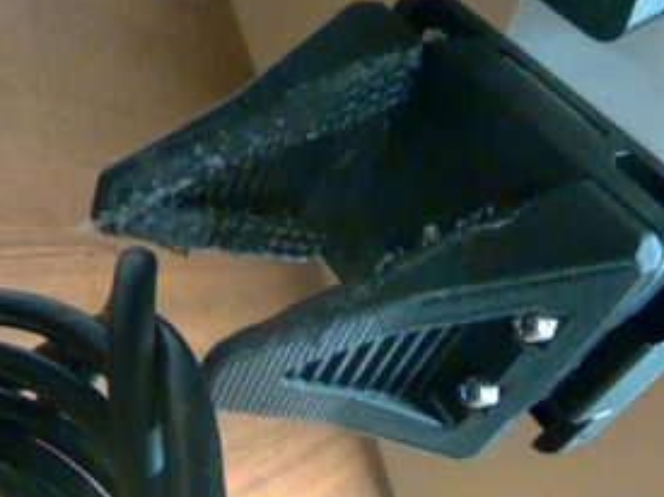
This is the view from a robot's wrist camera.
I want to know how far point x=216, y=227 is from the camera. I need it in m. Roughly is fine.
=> 0.18
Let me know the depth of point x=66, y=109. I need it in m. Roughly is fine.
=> 0.69
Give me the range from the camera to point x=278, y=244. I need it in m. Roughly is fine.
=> 0.20
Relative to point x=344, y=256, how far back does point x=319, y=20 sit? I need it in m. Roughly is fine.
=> 0.87
